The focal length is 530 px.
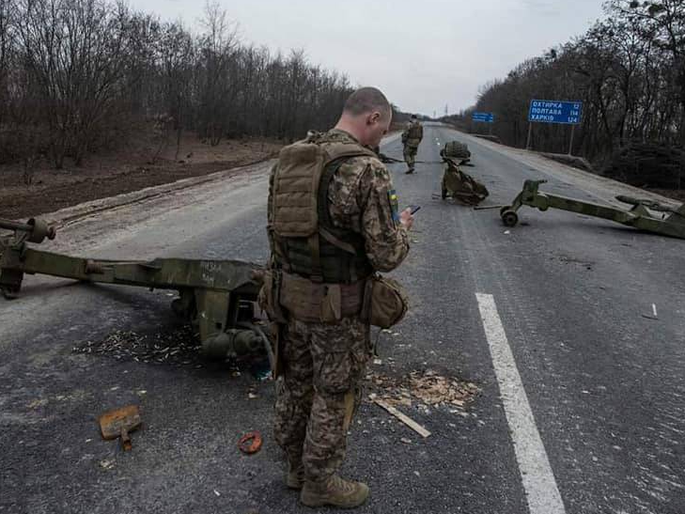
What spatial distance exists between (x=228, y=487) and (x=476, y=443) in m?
1.34

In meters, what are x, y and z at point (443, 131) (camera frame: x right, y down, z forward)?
(14.46, -18.13, 75.47)

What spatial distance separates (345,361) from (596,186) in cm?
1731

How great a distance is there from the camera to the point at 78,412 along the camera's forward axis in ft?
10.1

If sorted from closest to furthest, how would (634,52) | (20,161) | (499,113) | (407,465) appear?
(407,465), (20,161), (634,52), (499,113)

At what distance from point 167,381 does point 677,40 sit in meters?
27.6

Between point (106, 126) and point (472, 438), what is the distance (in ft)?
64.5

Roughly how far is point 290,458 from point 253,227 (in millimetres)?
5631

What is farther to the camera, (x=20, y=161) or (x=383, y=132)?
(x=20, y=161)

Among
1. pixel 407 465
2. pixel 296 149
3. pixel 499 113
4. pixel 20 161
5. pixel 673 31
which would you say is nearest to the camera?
pixel 296 149

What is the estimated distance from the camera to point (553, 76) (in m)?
44.0

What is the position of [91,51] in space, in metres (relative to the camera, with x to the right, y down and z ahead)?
(-8.20, -6.73, 17.11)

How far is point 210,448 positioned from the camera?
2788mm

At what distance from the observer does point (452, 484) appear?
259cm

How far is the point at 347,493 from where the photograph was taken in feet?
7.92

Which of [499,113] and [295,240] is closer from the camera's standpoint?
[295,240]

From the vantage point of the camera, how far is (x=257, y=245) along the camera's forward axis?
6814 millimetres

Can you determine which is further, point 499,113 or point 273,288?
point 499,113

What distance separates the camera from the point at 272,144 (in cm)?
3571

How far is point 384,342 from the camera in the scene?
414 centimetres

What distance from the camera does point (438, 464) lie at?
2.73m

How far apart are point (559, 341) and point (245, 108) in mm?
34445

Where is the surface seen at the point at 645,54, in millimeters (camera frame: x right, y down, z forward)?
(16041, -10768, 27785)
